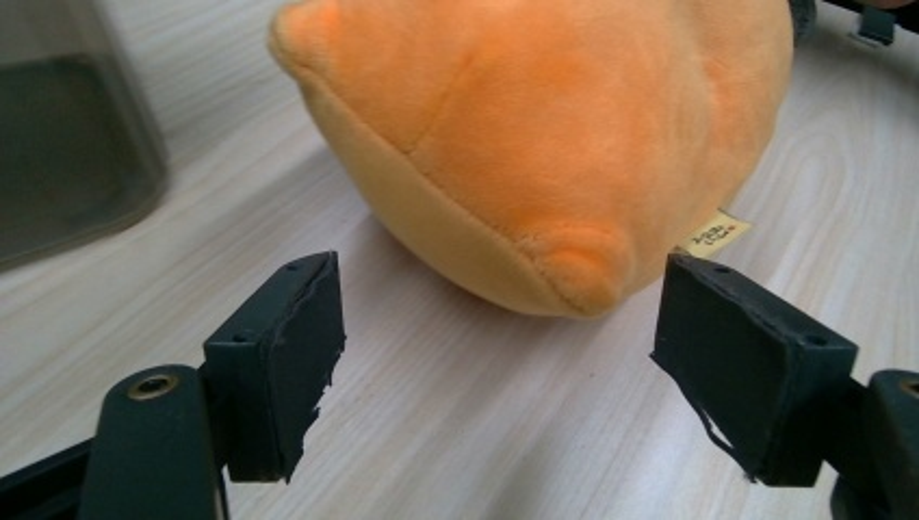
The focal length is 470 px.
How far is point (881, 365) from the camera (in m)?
0.163
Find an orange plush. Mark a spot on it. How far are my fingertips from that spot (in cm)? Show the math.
Where the fingertips would meet: pixel (499, 291), depth: about 11.4 cm
Orange plush: pixel (547, 126), depth: about 10.9 cm
Ahead = object depth - fingertip depth = 10.9 - 11.4 = -0.5 cm
Right of the fingertips: about 1.1 cm
Down from the fingertips: about -3.9 cm
Straight-line distance = sqrt(ahead^2 + right^2 + down^2) = sqrt((-0.5)^2 + 1.1^2 + (-3.9)^2) = 4.1 cm
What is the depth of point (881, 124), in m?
0.252
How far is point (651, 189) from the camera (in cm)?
11.5
